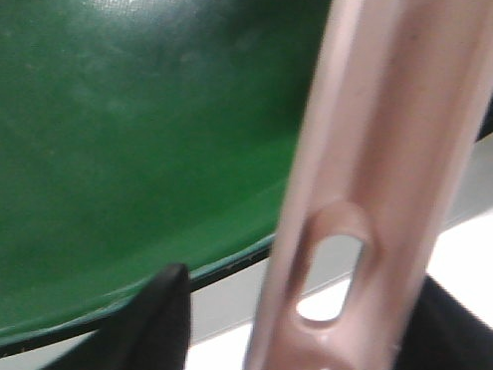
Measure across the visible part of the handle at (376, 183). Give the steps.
Actual size ≈ 3.5 cm
Edges: (296, 154), (446, 208)
Size in the image = sqrt((446 - 296)^2 + (208 - 154)^2) = 159 px
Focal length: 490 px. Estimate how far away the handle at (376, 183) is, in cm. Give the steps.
Distance from the camera = focal length * actual size / size in the image = 490 * 3.5 / 159 = 10.8 cm
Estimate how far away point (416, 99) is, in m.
0.105
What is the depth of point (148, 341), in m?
0.083
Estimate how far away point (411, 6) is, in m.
0.107
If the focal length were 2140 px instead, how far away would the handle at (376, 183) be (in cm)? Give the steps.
Distance from the camera = focal length * actual size / size in the image = 2140 * 3.5 / 159 = 47.1 cm
